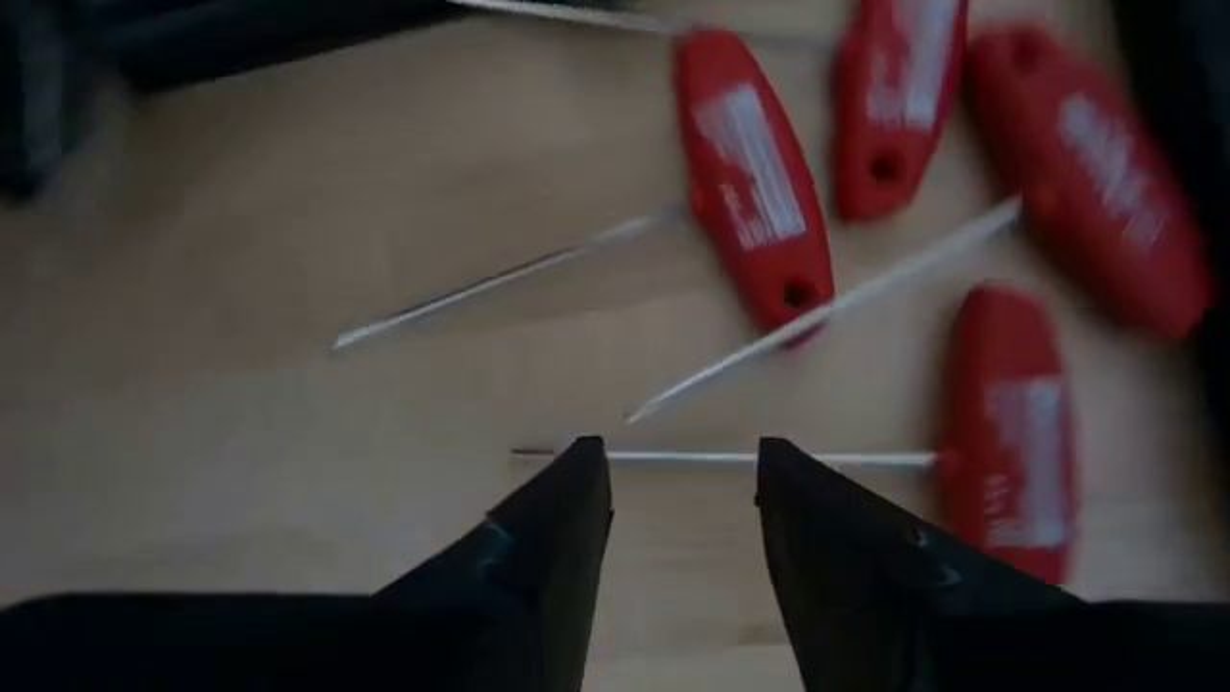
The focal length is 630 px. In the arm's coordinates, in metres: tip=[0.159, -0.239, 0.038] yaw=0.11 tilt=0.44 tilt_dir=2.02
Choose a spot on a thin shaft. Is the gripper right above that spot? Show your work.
Thin shaft: at (656, 458)
Spot straight below the gripper: (692, 434)
Error right in the image ≈ -0.009 m
Error up in the image ≈ -0.006 m
Image right, in the arm's axes = (cos(yaw), sin(yaw)) = (cos(0.11), sin(0.11)) = (0.994, 0.110)
Image up, in the arm's axes = (-sin(yaw), cos(yaw)) = (-0.110, 0.994)
Move = error right × image right + error up × image up = -0.009 × (0.994, 0.110) + (-0.006) × (-0.110, 0.994) = (-0.008, -0.007) m
Goal = tip + move = (0.159, -0.239) + (-0.008, -0.007) = (0.151, -0.246) m
Distance to move = √((-0.008)² + (-0.007)²) = 0.011 m
Lined up (within 0.02 m)? 0.011 < 0.02, so yes
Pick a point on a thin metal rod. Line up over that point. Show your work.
Thin metal rod: at (992, 222)
Spot straight below the gripper: (692, 434)
Error right in the image ≈ 0.070 m
Error up in the image ≈ 0.051 m
Image right, in the arm's axes = (cos(yaw), sin(yaw)) = (cos(0.11), sin(0.11)) = (0.994, 0.110)
Image up, in the arm's axes = (-sin(yaw), cos(yaw)) = (-0.110, 0.994)
Move = error right × image right + error up × image up = 0.070 × (0.994, 0.110) + 0.051 × (-0.110, 0.994) = (0.064, 0.058) m
Goal = tip + move = (0.159, -0.239) + (0.064, 0.058) = (0.223, -0.181) m
Distance to move = √(0.064² + 0.058²) = 0.086 m
Lined up before the move (within 0.02 m)? 0.086 ≥ 0.02, so no
